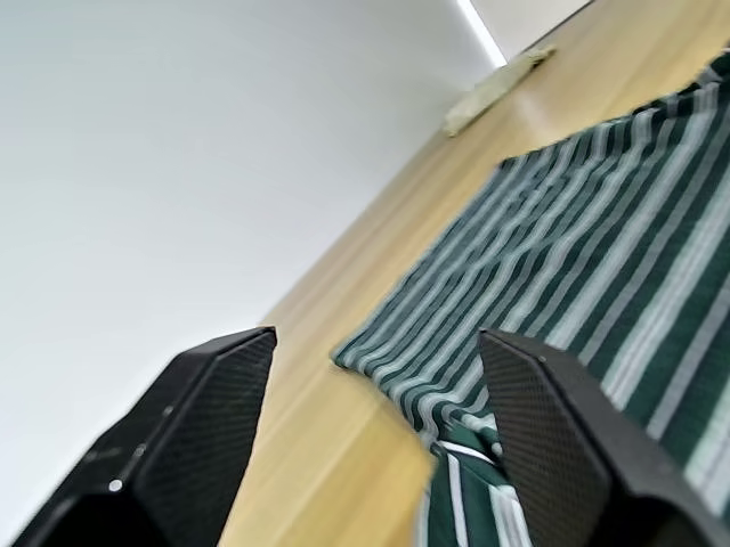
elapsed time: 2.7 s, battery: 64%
Which is at less depth: the point at <208, 351> or the point at <91, 335>? -> The point at <208, 351>.
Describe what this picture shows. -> A tilted view shows two black gripper fingers near a dark green cloth with white and grey stripes on a light wooden surface, with a pale wall and a small cream-coloured item in the background.
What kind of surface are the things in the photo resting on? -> They are resting on a light wood-grain surface.
What's nearer the camera in this picture, the point at <259, 59> or the point at <559, 435>? -> The point at <559, 435>.
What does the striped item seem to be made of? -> It seems to be made of soft woven or knitted fabric.
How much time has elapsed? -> The elapsed time is 2.7 s.
Give me the range from the camera to the white wall at <171, 147>. No need to be exact. -> 23 in.
